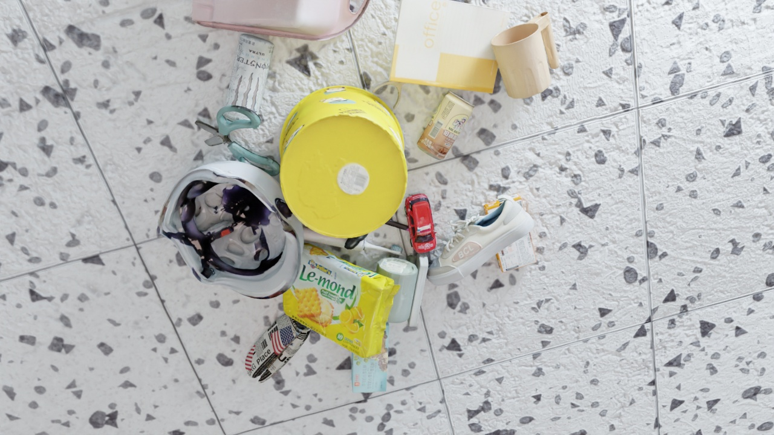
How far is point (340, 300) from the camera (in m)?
1.026
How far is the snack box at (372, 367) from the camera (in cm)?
118.3
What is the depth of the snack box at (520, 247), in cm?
112.6
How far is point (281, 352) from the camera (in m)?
1.115
